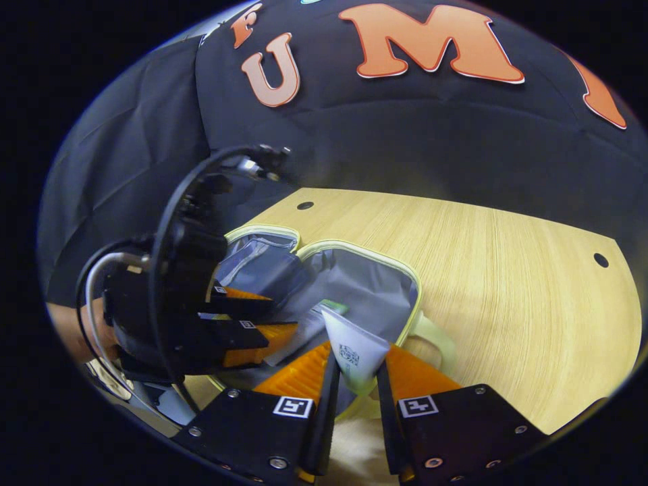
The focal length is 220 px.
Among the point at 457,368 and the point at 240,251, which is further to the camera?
the point at 240,251

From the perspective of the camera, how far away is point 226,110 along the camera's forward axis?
623 mm

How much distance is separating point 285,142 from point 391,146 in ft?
1.177

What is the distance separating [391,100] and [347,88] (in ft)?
0.390

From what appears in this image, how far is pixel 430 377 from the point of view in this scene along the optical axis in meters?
0.078

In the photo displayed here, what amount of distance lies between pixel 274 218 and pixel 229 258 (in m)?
0.252

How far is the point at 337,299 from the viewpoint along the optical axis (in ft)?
1.084

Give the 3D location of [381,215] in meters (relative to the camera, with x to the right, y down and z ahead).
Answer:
(0.139, -0.077, 0.516)

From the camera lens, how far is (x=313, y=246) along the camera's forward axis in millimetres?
355

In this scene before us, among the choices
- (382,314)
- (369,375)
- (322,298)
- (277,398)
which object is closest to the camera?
(277,398)

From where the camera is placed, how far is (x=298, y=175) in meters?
0.729

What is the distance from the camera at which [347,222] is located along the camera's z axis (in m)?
0.527

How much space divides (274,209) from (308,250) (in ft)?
1.320

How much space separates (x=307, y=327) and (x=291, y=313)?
0.173ft

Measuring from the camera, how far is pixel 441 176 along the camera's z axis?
451 mm

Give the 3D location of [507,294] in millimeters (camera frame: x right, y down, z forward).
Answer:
(290, 93, 245)

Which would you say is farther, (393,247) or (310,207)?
(310,207)

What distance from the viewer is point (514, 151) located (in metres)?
0.283

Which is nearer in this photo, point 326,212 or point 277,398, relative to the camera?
point 277,398

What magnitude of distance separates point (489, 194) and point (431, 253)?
9.80 inches

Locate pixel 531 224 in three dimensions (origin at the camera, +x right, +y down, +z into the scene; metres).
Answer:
(0.497, -0.059, 0.343)

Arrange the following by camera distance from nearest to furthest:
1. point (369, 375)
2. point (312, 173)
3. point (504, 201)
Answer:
point (369, 375) → point (504, 201) → point (312, 173)

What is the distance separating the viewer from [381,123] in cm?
43.5
